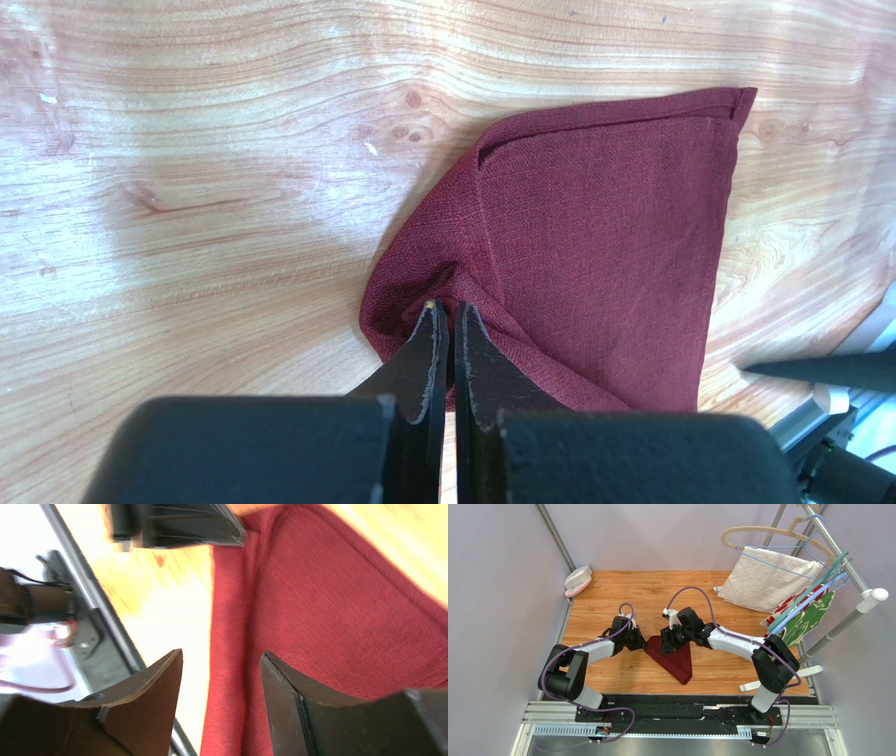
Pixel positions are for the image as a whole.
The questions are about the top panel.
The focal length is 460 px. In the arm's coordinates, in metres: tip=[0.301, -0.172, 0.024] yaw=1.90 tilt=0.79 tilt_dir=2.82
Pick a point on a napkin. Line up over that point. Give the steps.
Napkin: pixel (610, 242)
Spot straight below the gripper: (427, 297)
Error right in the picture ≈ 0.095 m
Error up in the picture ≈ 0.010 m
Picture right, in the arm's axes = (cos(yaw), sin(yaw)) = (cos(1.90), sin(1.90)) = (-0.323, 0.946)
Picture up, in the arm's axes = (-sin(yaw), cos(yaw)) = (-0.946, -0.323)
Move = error right × picture right + error up × picture up = 0.095 × (-0.323, 0.946) + 0.010 × (-0.946, -0.323) = (-0.040, 0.087) m
Goal = tip + move = (0.301, -0.172) + (-0.040, 0.087) = (0.261, -0.085) m
Distance to move = √((-0.040)² + 0.087²) = 0.096 m
Lined up before moving (within 0.02 m)? 0.096 ≥ 0.02, so no
